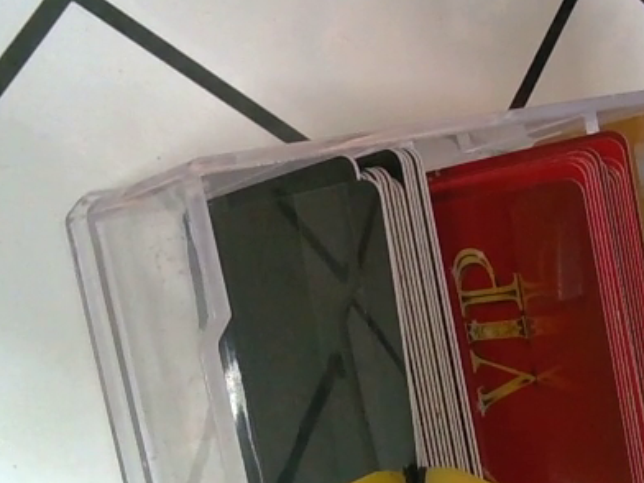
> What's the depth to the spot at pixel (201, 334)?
Maybe 5.5 inches.
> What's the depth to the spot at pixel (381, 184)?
Maybe 3.7 inches.
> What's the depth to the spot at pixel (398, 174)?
Maybe 3.8 inches.
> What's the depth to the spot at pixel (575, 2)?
Maybe 7.0 inches.
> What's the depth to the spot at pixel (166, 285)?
Maybe 5.5 inches.
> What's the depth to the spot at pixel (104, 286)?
Maybe 5.4 inches.
